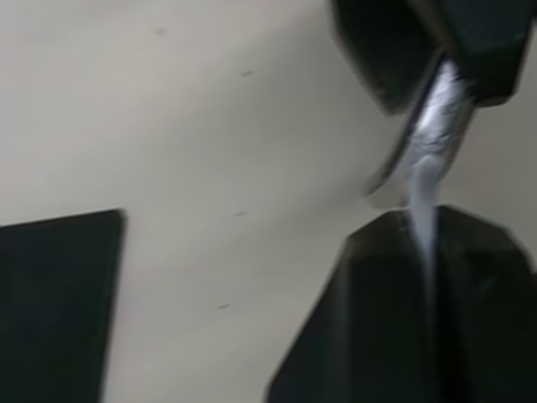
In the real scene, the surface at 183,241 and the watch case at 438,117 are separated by one hundred thirty-two millimetres, point to point.
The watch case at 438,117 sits one hundred seven millimetres from the camera.
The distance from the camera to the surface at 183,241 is two hundred twenty-five millimetres.
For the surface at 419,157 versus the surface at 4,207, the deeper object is the surface at 4,207.
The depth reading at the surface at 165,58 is two hundred fifty-seven millimetres.
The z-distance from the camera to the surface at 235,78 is two hundred thirty-nine millimetres.
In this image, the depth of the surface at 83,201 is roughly two hundred fifty-one millimetres.
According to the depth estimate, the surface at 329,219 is two hundred two millimetres from the camera.
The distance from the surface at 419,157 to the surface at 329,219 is ninety-eight millimetres.
